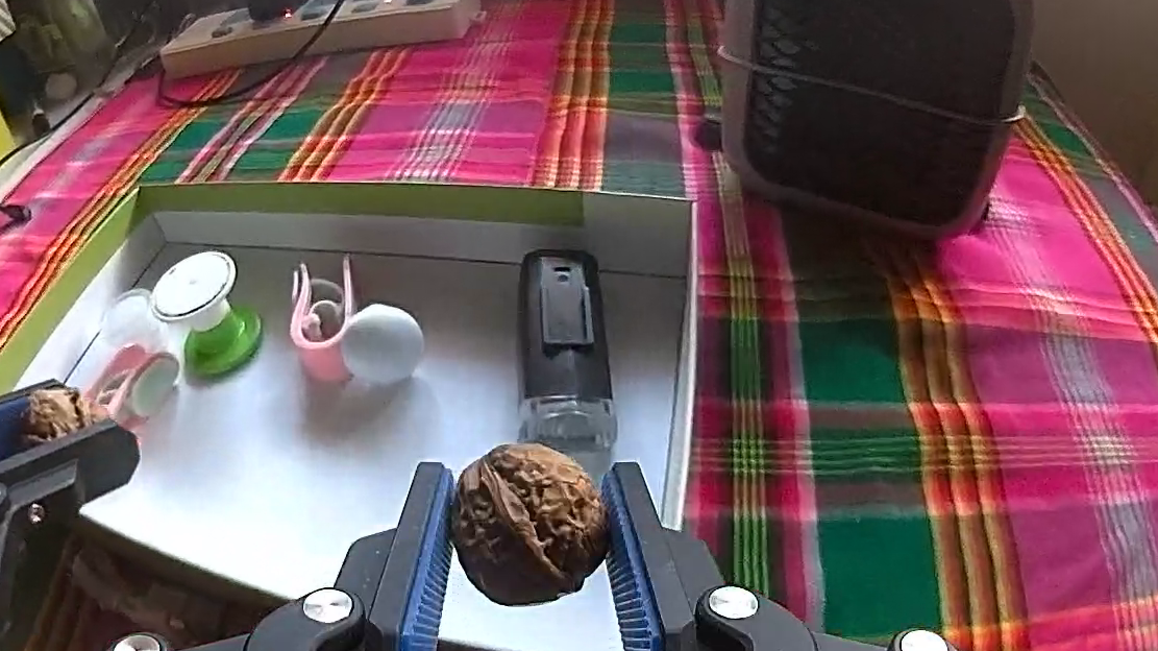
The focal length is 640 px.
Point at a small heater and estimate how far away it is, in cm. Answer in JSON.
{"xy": [881, 9], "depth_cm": 16.9}
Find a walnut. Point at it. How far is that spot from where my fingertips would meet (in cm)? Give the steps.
Where the fingertips would meet: pixel (525, 498), depth ≈ 12.9 cm
Walnut: pixel (527, 532), depth ≈ 10.2 cm
Ahead = object depth − fingertip depth = 10.2 − 12.9 = -2.7 cm
Right of the fingertips ≈ 0.0 cm
Down from the fingertips ≈ -0.2 cm
Straight-line distance = √(ahead² + right² + down²) = √((-2.7)² + 0.0² + (-0.2)²) = 2.7 cm
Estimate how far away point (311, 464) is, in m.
0.18
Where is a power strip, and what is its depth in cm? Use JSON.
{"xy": [429, 9], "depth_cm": 38.4}
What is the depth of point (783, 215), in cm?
24.4
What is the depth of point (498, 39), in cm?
39.3
